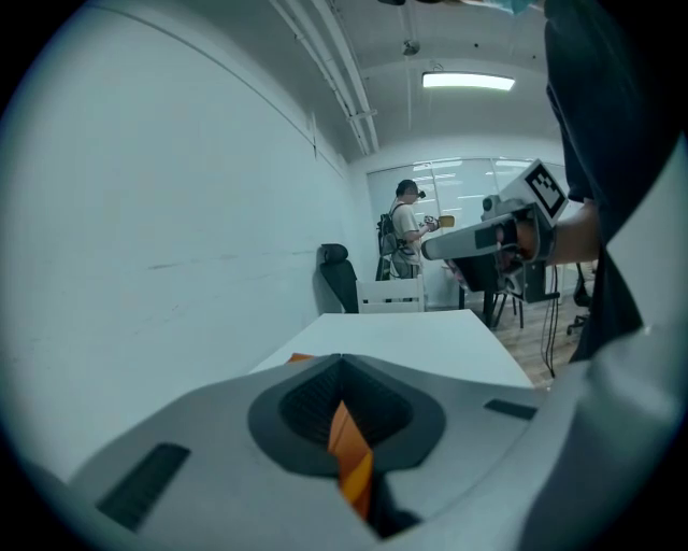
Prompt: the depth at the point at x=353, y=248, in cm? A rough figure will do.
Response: Roughly 229cm

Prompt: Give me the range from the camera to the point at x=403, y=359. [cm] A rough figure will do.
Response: Roughly 34cm

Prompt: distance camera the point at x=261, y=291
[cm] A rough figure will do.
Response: Roughly 71cm

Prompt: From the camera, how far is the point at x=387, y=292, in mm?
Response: Roughly 859mm

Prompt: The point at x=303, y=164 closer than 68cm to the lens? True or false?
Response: False

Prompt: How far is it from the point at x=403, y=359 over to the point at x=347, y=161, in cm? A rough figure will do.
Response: Roughly 311cm

